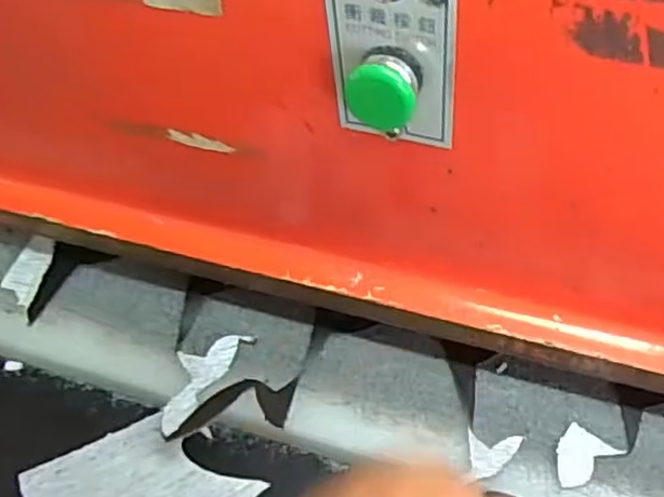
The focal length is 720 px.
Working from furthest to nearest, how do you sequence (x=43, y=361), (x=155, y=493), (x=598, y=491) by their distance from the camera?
1. (x=43, y=361)
2. (x=155, y=493)
3. (x=598, y=491)

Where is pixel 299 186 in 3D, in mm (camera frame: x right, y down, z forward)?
(-25, -50, 598)

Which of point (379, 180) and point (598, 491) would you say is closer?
point (598, 491)

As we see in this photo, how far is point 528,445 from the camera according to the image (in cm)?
45.0

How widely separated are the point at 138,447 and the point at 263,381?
0.10 meters

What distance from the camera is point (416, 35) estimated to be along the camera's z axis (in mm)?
328

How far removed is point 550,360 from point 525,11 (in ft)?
0.75

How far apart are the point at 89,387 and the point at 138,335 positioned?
0.06 metres

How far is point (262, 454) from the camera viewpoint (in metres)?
0.51

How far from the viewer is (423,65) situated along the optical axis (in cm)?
34.1

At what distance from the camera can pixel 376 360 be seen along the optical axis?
0.50 m

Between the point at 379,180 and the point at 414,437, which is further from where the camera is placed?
the point at 379,180

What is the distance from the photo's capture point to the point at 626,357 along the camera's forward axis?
421 millimetres

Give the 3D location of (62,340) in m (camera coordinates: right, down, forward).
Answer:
(-0.194, 0.068, 0.545)

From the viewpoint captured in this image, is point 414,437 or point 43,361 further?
point 43,361

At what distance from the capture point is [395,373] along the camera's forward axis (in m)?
0.50

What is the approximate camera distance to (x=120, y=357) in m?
0.53

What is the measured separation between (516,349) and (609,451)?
3.57 inches

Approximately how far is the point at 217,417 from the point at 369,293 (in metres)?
0.13

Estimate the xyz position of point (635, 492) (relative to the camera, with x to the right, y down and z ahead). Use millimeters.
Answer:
(190, 153, 425)

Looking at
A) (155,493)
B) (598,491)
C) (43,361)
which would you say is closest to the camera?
(598,491)

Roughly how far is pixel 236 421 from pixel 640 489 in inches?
10.52

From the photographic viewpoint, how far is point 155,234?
531 mm
